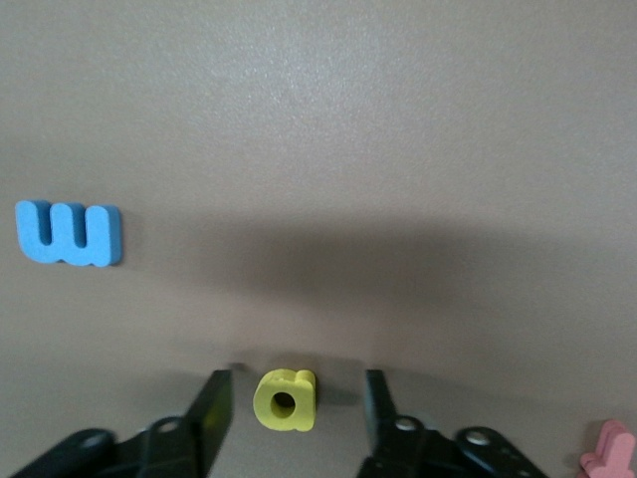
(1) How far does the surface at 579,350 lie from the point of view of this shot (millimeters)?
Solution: 155 millimeters
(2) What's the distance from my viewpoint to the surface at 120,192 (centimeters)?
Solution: 15.2 centimeters
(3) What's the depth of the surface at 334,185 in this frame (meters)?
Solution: 0.147 meters
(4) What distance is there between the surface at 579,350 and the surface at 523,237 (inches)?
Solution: 2.1 inches
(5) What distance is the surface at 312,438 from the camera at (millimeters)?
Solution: 169 millimeters
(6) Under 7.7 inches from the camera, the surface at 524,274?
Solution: yes
